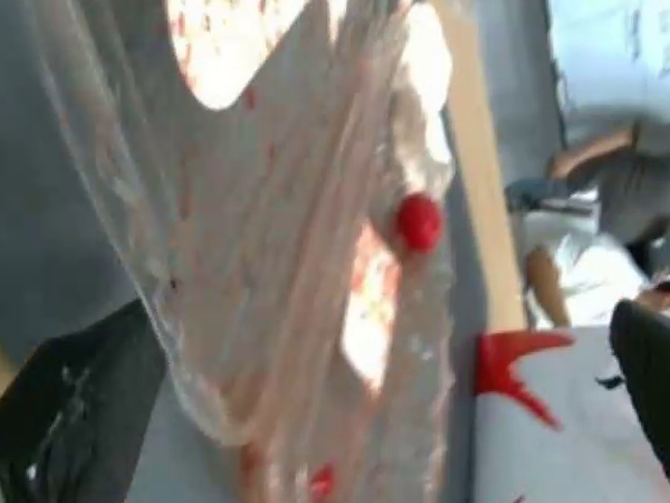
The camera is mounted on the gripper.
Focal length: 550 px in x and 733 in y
From where the camera is, is the spot at (75, 256) the more distant one compared to the spot at (371, 360)? No
Give an estimate of the distance between the spot at (75, 256) and the spot at (634, 107). Answer in mm. 3118 mm
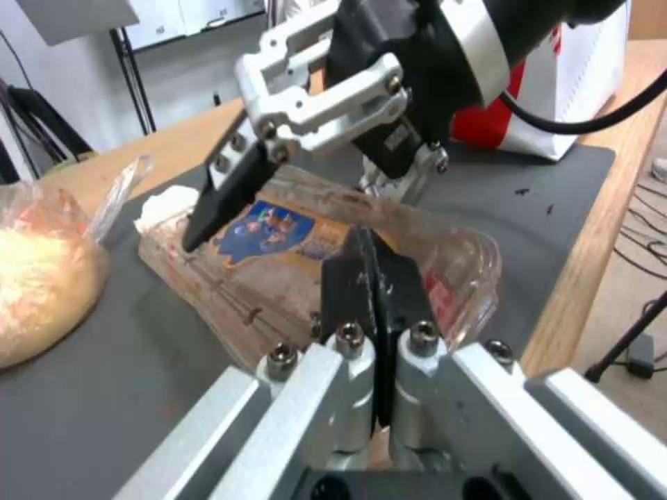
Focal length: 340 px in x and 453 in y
From where the camera is, is the spot at (160, 387) the more distant one compared to the spot at (196, 76)? No
Give an estimate of the distance between the spot at (420, 427) and the spot at (160, 387). Answer in mm. 140 mm
